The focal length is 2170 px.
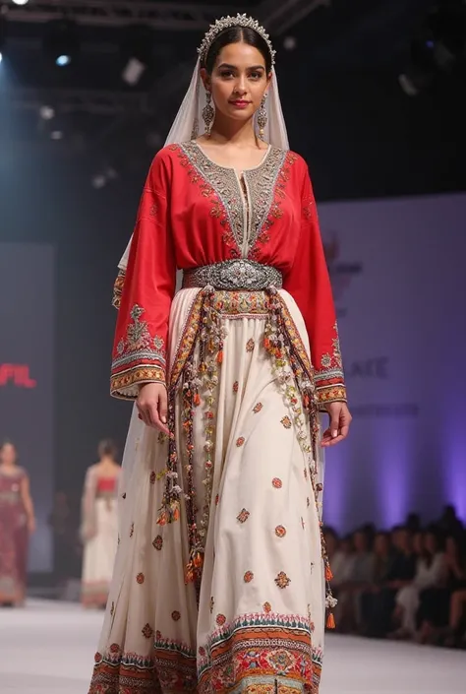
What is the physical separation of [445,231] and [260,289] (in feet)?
29.4

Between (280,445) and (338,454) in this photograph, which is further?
(338,454)

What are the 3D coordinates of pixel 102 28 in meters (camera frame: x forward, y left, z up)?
(16.46, 0.99, 2.41)

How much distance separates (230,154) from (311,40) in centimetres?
1010

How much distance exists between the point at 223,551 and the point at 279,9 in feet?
32.2

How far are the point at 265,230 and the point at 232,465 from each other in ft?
2.17

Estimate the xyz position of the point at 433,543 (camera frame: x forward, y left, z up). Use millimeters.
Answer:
(11507, -1059, -1041)

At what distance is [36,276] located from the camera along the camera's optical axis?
2034 centimetres

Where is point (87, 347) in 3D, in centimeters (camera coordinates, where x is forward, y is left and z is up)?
(2134, 142, -1)

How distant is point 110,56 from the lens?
58.3 feet

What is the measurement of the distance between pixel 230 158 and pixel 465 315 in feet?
28.4

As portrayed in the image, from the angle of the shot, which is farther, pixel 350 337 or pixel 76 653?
pixel 350 337

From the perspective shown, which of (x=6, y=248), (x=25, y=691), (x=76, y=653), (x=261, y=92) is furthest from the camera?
(x=6, y=248)

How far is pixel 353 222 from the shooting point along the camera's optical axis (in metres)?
14.6

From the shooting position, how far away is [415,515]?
12.5 meters

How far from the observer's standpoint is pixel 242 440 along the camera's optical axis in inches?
182

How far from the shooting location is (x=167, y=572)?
15.8ft

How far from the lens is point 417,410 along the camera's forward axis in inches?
554

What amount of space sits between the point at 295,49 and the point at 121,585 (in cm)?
1063

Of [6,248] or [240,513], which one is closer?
[240,513]

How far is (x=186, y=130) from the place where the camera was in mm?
5364

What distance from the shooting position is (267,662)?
14.1ft

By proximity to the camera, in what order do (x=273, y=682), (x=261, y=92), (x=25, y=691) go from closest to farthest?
(x=273, y=682)
(x=261, y=92)
(x=25, y=691)
